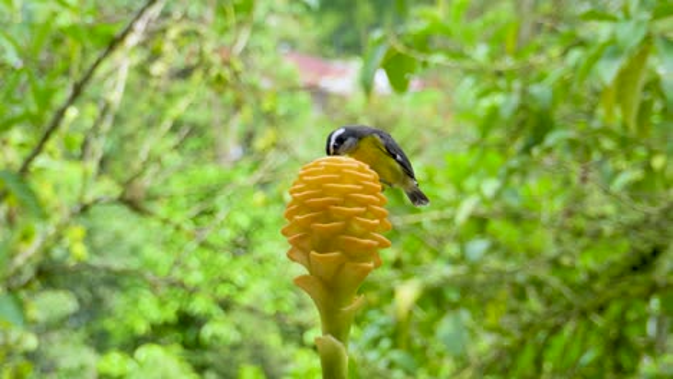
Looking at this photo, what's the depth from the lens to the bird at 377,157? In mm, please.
The depth is 887 mm.
